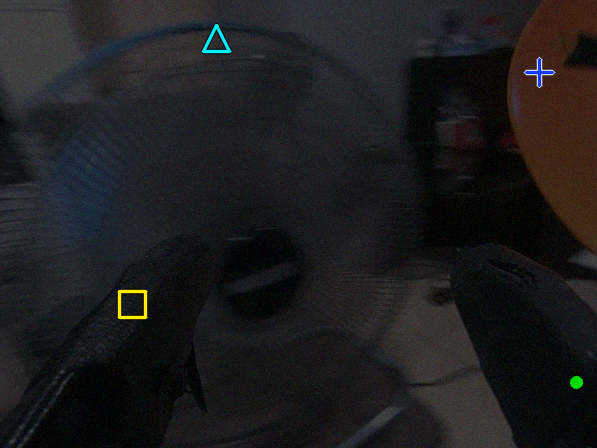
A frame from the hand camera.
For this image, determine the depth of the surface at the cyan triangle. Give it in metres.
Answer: around 0.314m
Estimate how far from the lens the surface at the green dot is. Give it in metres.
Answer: around 0.060m
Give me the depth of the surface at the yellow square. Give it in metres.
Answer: around 0.066m
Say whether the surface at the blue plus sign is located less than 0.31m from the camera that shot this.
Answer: yes
